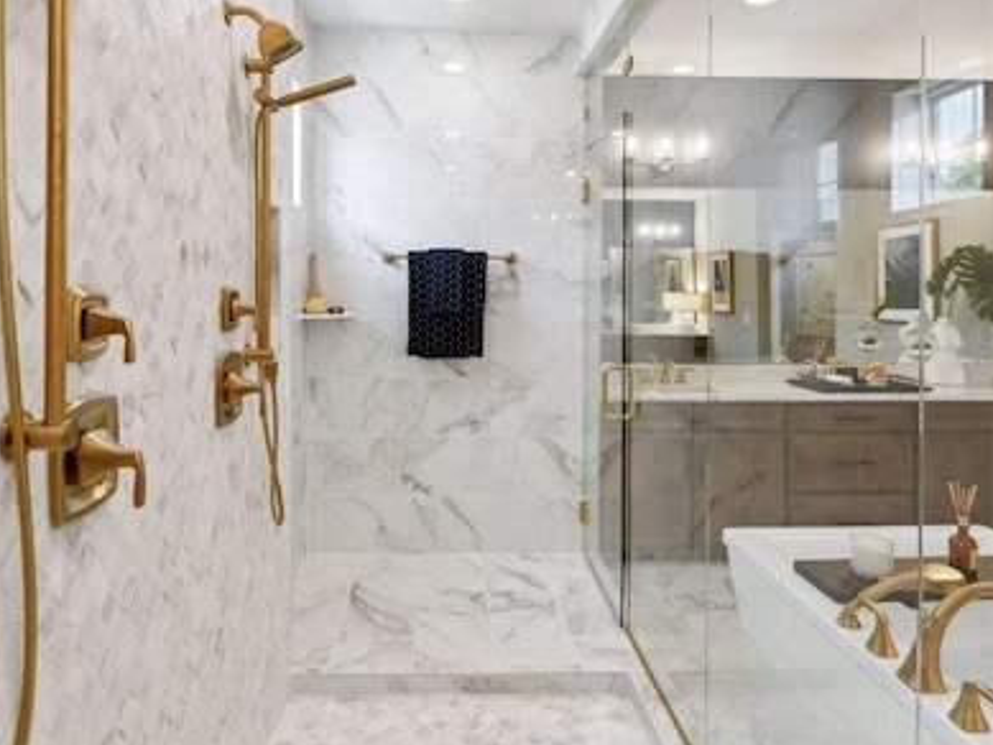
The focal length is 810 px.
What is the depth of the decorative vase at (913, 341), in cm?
122.9
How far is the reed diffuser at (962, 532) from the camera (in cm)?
114.9
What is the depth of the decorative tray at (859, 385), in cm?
140.8
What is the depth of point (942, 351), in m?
1.166
